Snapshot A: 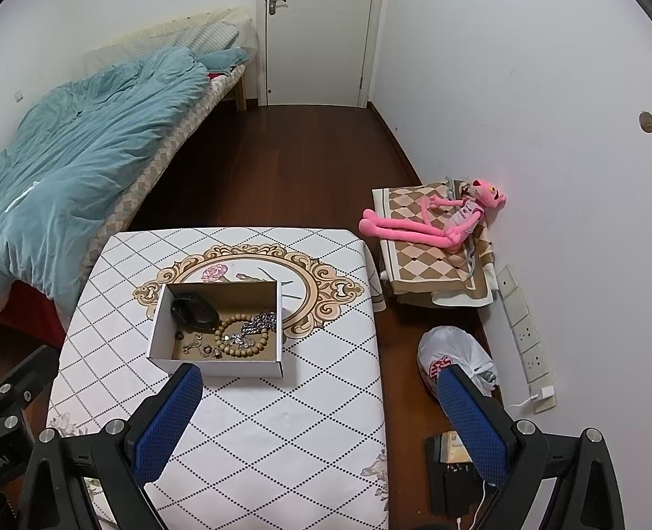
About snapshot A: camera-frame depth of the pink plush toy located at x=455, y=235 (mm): 759
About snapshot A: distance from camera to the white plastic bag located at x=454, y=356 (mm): 714
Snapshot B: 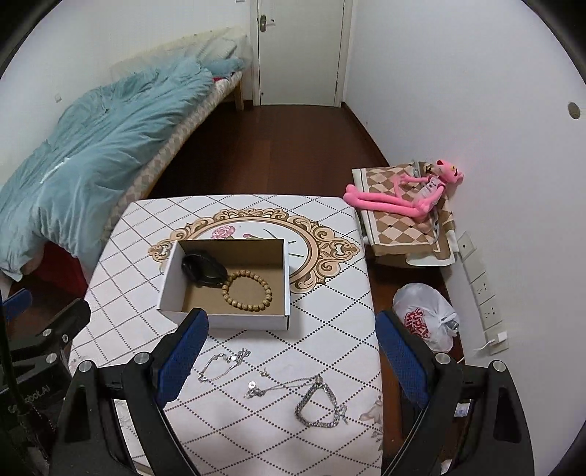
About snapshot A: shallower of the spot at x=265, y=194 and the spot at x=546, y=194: spot at x=546, y=194
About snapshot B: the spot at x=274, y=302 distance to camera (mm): 348
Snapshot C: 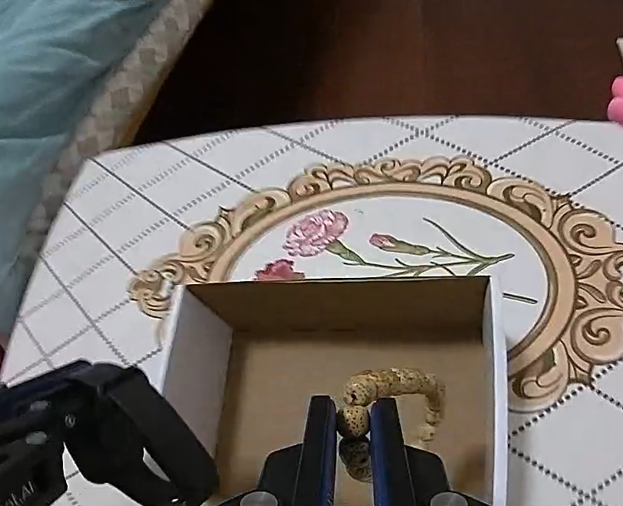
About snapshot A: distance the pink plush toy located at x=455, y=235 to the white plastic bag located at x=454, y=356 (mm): 345
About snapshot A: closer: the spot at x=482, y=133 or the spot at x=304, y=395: spot at x=304, y=395
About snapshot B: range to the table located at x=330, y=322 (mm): 333
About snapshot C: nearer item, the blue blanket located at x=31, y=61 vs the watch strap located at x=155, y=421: watch strap
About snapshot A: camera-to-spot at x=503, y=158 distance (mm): 719
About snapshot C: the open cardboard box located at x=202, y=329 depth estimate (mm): 288
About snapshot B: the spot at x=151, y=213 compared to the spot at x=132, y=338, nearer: spot at x=132, y=338
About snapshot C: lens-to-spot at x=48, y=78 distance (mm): 471
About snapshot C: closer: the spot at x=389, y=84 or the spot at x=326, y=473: spot at x=326, y=473
